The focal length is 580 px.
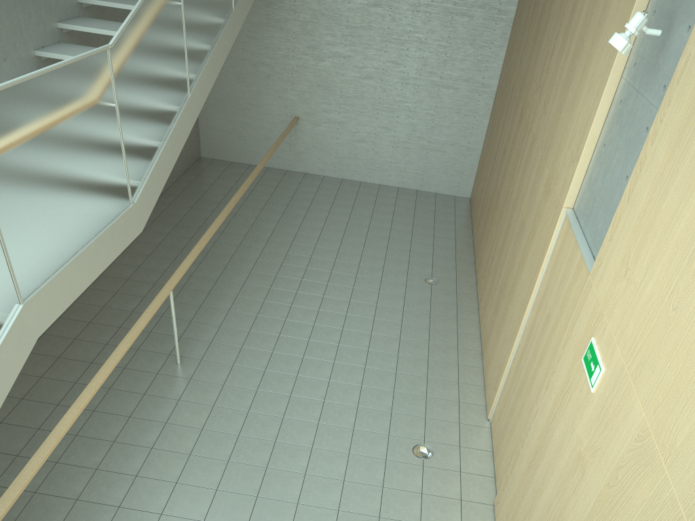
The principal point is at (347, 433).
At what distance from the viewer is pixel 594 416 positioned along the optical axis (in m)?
2.93

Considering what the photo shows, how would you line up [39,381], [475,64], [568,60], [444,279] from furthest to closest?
[475,64]
[444,279]
[39,381]
[568,60]

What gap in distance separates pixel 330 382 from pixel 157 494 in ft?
6.71

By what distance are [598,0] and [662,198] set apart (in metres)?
2.55

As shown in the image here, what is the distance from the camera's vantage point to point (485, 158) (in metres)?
8.71

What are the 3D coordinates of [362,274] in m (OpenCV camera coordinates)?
(0.19, -2.04, 7.41)

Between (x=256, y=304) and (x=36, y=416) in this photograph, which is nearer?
(x=36, y=416)

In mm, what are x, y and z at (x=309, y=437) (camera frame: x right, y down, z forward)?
(-331, 37, 5071)

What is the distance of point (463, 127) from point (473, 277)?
316cm

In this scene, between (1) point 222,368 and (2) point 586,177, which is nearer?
(2) point 586,177

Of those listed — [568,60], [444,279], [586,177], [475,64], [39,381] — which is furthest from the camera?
[475,64]

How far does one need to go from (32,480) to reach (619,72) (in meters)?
4.91

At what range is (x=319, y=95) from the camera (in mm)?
9112

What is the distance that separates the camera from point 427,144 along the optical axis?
30.8ft

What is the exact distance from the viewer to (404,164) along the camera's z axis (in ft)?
31.6

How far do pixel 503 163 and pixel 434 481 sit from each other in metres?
4.39

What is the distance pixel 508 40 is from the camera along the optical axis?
27.3ft

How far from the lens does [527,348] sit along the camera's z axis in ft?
15.0

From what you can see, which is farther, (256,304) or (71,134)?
(256,304)

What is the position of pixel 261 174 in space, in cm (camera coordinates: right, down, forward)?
(-144, -435, 967)

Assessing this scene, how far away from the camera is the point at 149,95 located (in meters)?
4.36

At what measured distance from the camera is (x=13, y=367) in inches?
127

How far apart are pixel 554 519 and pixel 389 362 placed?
312 cm
